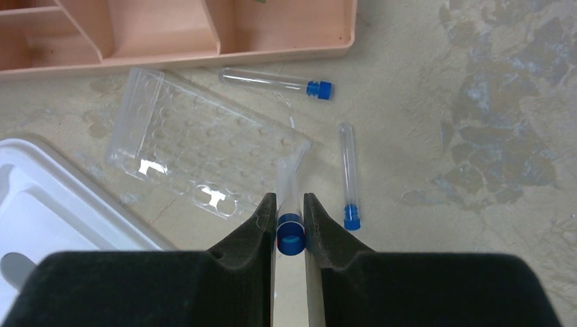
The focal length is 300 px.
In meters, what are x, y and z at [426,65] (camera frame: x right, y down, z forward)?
(0.096, -0.075, 0.213)

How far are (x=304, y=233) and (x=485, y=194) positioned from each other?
0.596 feet

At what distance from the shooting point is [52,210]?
0.255 m

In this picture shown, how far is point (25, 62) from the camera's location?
21.9 cm

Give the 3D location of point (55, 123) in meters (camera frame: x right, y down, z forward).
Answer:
(-0.203, -0.038, 0.248)

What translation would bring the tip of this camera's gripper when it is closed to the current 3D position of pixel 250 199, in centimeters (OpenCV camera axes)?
(-3.5, 1.1, 9.8)

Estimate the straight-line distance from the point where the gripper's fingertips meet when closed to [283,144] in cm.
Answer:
9.2

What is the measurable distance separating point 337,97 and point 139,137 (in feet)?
0.541

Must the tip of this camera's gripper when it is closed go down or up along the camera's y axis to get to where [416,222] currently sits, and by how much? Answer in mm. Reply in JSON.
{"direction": "down", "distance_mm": 29}

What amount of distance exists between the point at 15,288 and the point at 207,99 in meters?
0.260

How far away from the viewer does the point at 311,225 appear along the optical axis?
3.97 inches

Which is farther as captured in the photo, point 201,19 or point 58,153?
point 58,153

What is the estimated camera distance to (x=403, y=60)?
0.699 ft

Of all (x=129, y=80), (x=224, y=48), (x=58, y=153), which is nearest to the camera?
(x=224, y=48)

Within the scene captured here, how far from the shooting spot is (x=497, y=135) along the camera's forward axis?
21.9 cm

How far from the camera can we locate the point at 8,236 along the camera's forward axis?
26.4 cm

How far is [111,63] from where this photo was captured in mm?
190

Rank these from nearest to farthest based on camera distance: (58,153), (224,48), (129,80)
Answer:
(224,48) < (129,80) < (58,153)

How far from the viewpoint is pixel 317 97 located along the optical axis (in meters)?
0.223

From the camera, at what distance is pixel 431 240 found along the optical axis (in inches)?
9.57

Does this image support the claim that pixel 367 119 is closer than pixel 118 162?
Yes

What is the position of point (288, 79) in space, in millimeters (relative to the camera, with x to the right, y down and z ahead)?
(-5, -67, 223)

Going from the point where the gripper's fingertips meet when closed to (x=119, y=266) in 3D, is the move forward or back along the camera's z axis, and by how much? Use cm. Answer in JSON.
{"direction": "back", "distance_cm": 11.6}

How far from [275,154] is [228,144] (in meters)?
0.039

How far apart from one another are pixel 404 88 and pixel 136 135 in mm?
217

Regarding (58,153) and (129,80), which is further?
(58,153)

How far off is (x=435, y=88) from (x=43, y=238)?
352 mm
